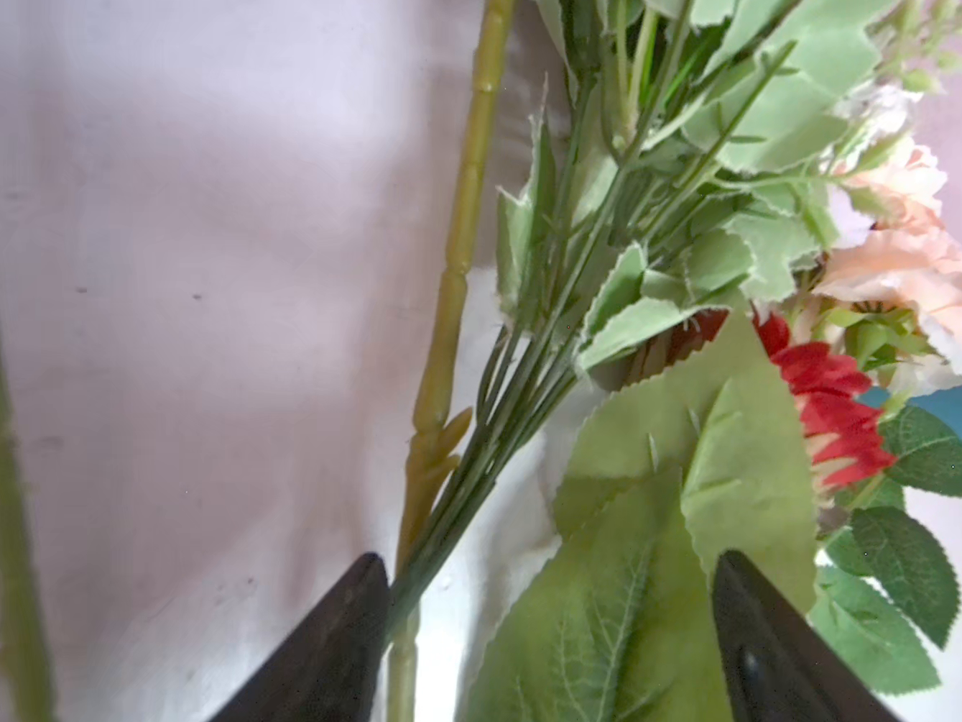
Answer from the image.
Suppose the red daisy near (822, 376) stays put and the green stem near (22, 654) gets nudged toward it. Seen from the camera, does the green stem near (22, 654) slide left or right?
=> Right.
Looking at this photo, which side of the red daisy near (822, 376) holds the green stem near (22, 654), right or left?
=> Left.
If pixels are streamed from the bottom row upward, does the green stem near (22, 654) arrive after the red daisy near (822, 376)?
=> No.
